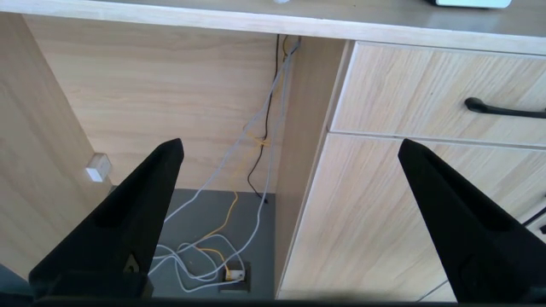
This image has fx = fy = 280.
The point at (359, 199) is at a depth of 482 millimetres.
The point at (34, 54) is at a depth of 903 millimetres.
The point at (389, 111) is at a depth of 336 millimetres.
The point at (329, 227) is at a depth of 561 millimetres.
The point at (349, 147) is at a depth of 385 millimetres.
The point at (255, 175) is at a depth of 1335 millimetres.
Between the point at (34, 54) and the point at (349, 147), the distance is 1045 millimetres.
